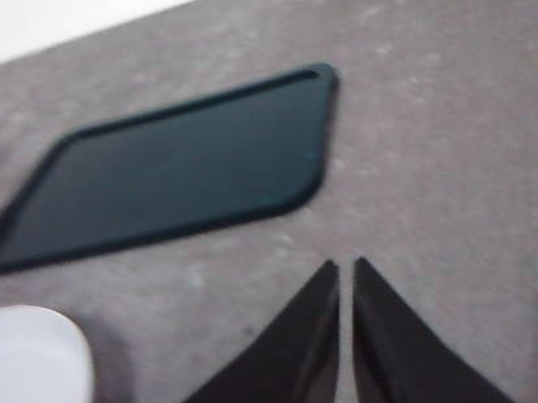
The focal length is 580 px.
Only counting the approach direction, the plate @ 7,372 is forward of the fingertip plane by 14.2 cm.
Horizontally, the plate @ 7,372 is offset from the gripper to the left.
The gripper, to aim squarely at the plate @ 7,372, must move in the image down.
